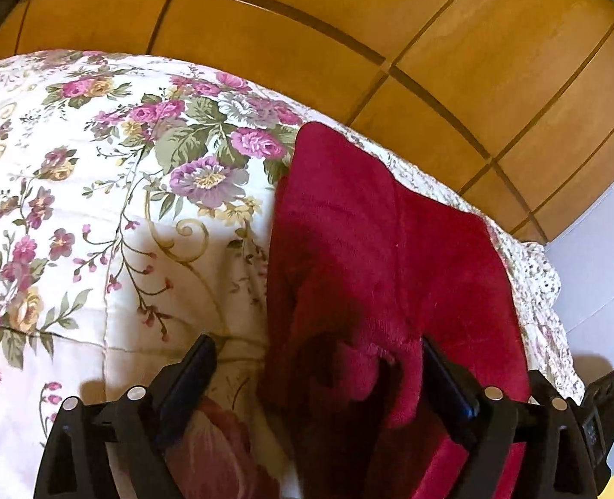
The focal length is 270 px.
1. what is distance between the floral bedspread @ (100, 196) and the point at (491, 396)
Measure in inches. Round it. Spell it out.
eight inches
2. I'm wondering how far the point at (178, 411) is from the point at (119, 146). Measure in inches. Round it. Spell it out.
seven inches
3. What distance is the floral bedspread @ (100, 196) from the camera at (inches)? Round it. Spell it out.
five inches
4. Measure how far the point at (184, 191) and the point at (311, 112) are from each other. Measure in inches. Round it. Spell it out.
twelve inches
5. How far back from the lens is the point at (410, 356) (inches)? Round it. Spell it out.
three inches
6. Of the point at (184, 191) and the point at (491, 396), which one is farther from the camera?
the point at (184, 191)
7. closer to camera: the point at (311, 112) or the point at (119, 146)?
the point at (119, 146)
